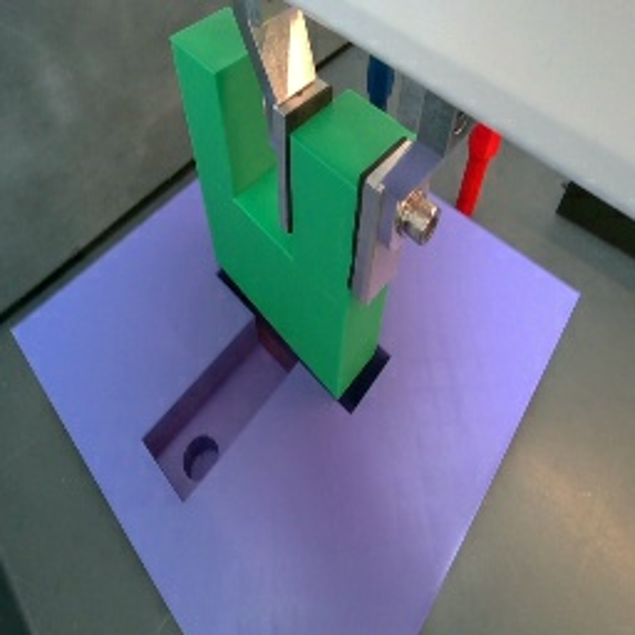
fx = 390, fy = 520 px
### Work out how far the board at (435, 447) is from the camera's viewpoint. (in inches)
It's 7.1 inches away.

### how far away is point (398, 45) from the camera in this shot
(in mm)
The depth is 74 millimetres.

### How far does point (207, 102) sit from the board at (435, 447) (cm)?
Roughly 15.4 centimetres.

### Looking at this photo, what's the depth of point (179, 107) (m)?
Close to 0.354 metres.

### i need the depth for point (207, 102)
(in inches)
The camera is 6.4 inches from point (207, 102).

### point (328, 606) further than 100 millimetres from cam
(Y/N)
Y

